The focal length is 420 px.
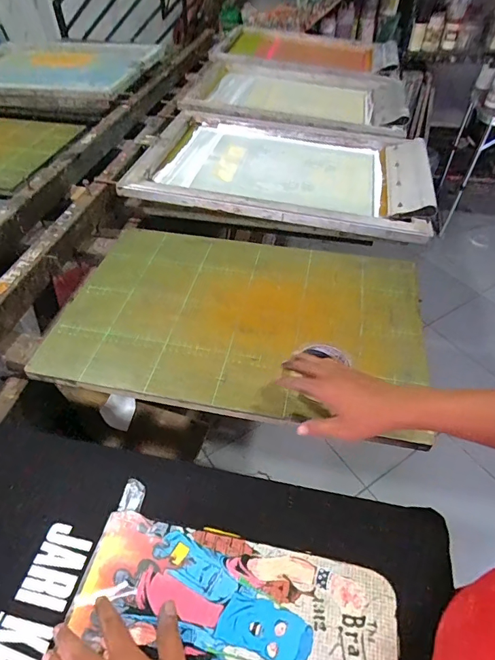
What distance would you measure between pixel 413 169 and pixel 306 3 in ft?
6.101

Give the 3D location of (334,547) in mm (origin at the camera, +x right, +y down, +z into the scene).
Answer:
(100, 252, 487)

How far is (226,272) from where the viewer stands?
801 mm

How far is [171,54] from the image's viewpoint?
1.519 metres

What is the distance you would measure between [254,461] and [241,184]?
949 millimetres

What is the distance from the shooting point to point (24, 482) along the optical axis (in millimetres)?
531

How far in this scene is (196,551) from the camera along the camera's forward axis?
1.508ft

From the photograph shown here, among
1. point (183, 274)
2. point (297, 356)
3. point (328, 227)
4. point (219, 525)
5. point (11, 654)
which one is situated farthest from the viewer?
point (328, 227)

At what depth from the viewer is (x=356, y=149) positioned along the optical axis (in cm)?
116.2

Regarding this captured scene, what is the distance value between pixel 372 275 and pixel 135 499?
1.971 feet

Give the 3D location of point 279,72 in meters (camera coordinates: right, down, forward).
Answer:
(0.113, -0.927, 1.493)

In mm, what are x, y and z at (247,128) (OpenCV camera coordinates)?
(-1, -575, 1187)

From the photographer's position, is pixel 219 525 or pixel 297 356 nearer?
pixel 219 525

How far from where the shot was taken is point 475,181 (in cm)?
242.4

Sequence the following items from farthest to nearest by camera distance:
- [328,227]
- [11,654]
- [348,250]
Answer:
[348,250] > [328,227] > [11,654]

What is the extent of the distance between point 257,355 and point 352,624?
357 millimetres

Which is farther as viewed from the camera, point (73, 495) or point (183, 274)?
point (183, 274)

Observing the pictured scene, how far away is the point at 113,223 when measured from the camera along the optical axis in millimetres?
1033

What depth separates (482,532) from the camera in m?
1.437

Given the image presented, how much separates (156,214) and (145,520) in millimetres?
700

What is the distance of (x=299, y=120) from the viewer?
3.962ft

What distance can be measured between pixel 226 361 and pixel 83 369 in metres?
0.214

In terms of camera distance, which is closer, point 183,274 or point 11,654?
point 11,654
